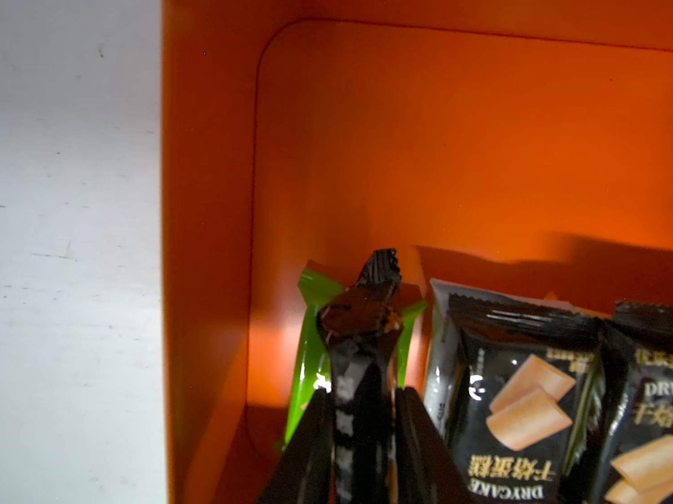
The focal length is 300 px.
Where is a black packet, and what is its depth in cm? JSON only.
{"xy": [528, 347], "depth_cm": 10.3}
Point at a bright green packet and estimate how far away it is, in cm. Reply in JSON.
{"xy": [317, 288], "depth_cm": 12.4}
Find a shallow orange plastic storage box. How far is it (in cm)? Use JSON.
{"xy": [543, 125], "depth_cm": 11.9}
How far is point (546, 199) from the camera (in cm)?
12.3
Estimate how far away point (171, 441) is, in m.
0.074
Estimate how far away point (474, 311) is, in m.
0.112
